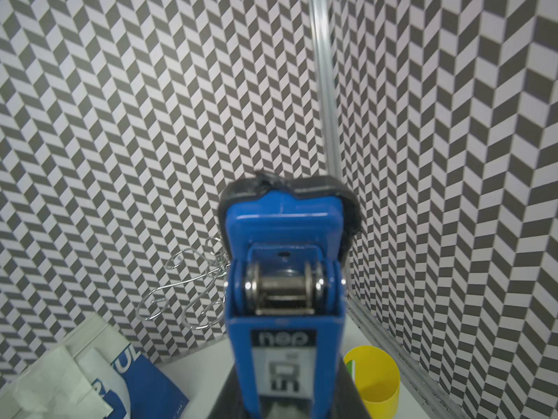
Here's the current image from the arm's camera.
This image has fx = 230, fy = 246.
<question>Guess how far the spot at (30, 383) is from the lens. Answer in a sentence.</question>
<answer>In this image, the depth of the spot at (30, 383) is roughly 0.327 m.</answer>
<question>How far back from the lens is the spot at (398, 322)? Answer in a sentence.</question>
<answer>The estimated depth of the spot at (398, 322) from the camera is 0.500 m.</answer>
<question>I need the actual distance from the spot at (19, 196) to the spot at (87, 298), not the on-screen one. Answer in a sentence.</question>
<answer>A string stretched from the spot at (19, 196) to the spot at (87, 298) would measure 0.240 m.</answer>
